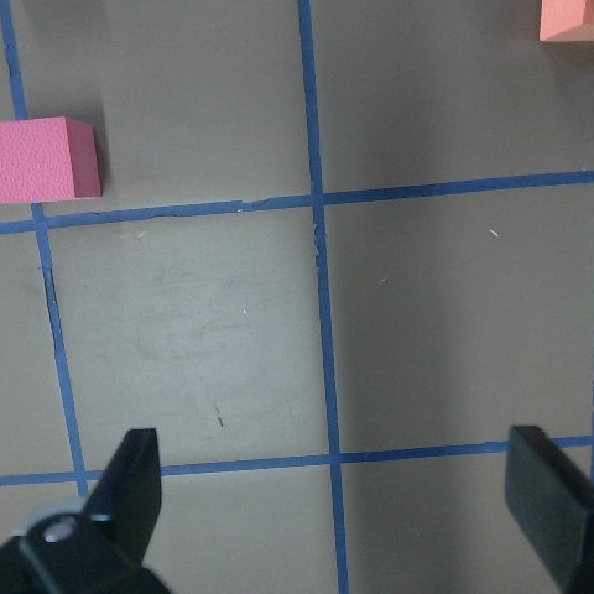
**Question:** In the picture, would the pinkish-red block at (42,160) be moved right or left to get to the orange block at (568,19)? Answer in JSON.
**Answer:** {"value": "right"}

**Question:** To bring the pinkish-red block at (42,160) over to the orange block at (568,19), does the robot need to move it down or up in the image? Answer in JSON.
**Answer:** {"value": "up"}

